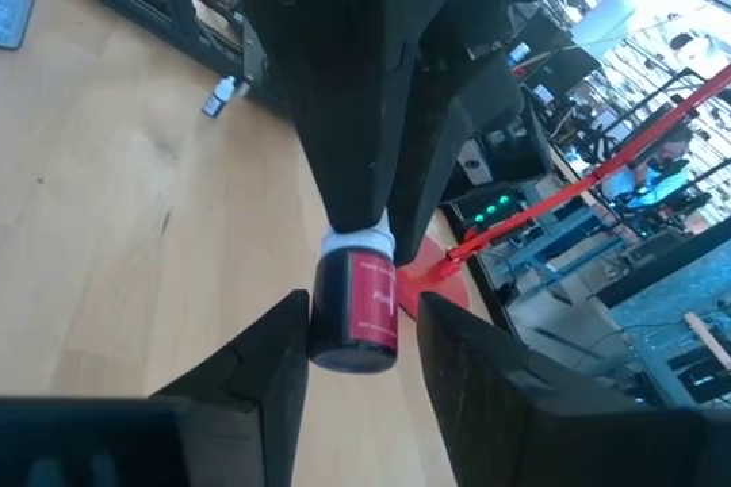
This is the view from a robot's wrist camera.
- Gripper vs the bottle at (6, 31) in the camera picture: move up or move down to point straight at it?
- Up.
- Left/right offset of the bottle at (6, 31) with respect to the end effector? Roughly is fine.
- Left: 0.25 m.
- What's the remaining forward stroke to the bottle at (6, 31)? Roughly is fine.
- 0.27 m.
